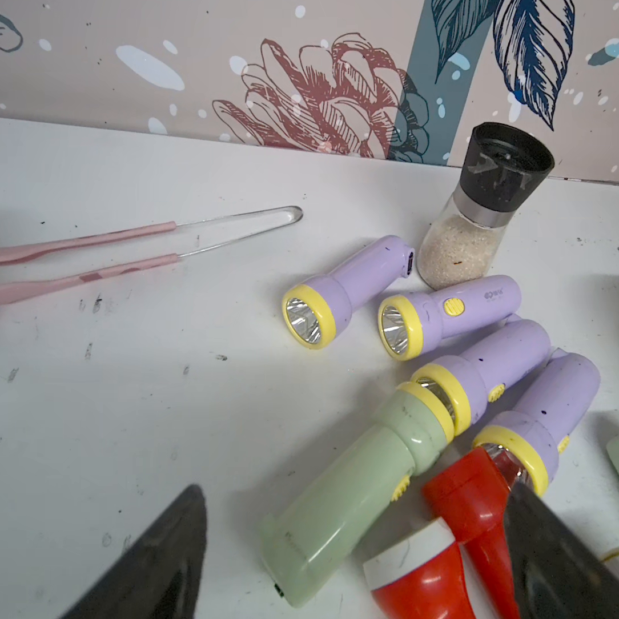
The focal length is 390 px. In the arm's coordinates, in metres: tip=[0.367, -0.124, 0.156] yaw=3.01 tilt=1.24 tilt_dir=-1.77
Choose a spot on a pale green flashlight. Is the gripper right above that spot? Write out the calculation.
Pale green flashlight: at (359, 498)
Where the gripper would land: (300, 579)
Gap right in the picture: about 0.027 m
Gap up in the picture: about 0.033 m
Picture right, in the arm's axes = (cos(yaw), sin(yaw)) = (cos(3.01), sin(3.01)) = (-0.991, 0.131)
Picture up, in the arm's axes = (-sin(yaw), cos(yaw)) = (-0.131, -0.991)
Move = gap right * picture right + gap up * picture up = 0.027 * (-0.991, 0.131) + 0.033 * (-0.131, -0.991) = (-0.031, -0.029) m
New position = tip + move = (0.367, -0.124) + (-0.031, -0.029) = (0.336, -0.153) m
Length of the move = sqrt((-0.031)^2 + (-0.029)^2) = 0.042 m
Lined up (within 0.02 m)? 0.042 >= 0.02, so no
